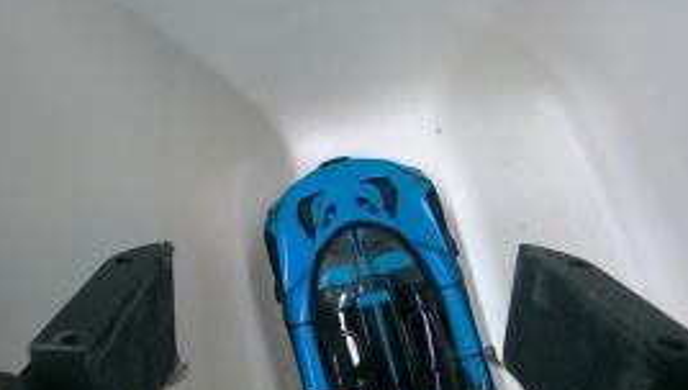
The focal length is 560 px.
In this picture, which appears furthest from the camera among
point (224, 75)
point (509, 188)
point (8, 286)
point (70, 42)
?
point (509, 188)

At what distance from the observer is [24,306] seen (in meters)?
0.102

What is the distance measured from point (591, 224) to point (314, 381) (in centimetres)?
12.6

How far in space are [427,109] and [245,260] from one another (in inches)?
4.13

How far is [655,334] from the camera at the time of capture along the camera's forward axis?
0.073m

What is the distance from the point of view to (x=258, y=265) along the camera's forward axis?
0.235 meters

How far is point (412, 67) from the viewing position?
0.250 meters

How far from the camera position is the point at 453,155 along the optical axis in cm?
24.7

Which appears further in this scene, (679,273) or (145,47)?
(679,273)

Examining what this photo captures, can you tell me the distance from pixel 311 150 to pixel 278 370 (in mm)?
98

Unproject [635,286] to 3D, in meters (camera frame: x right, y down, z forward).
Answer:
(0.108, 0.035, 0.219)

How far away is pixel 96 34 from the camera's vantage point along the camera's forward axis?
0.151 metres

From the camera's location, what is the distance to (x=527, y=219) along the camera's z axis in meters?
0.234

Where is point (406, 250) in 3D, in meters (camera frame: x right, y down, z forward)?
(0.022, 0.020, 0.200)

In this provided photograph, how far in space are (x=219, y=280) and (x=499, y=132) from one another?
0.442 feet

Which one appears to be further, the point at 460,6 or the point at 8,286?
the point at 460,6

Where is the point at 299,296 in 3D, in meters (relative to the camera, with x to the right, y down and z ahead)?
(-0.017, 0.037, 0.199)

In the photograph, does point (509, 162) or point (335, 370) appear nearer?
point (335, 370)

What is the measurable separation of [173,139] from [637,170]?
17.7 centimetres

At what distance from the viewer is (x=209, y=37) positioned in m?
0.191

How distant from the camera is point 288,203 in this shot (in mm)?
217

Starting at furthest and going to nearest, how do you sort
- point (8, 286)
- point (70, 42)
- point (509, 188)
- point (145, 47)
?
point (509, 188) → point (145, 47) → point (70, 42) → point (8, 286)

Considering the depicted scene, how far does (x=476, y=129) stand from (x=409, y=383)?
0.119m
